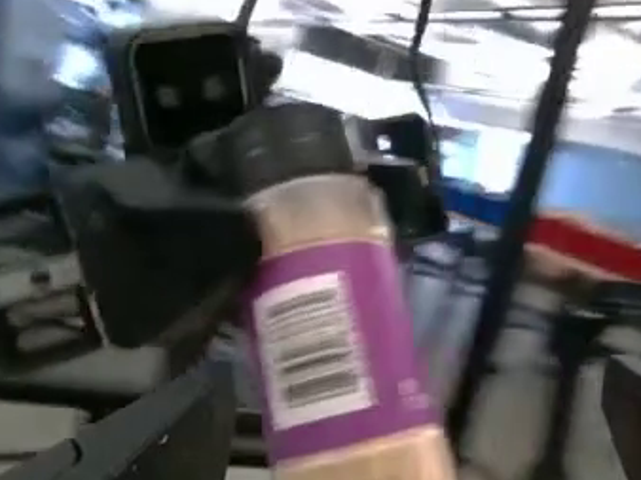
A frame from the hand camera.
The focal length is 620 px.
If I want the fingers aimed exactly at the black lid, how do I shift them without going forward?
Left 30 mm; up 31 mm.

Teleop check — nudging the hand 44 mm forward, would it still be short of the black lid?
Yes.

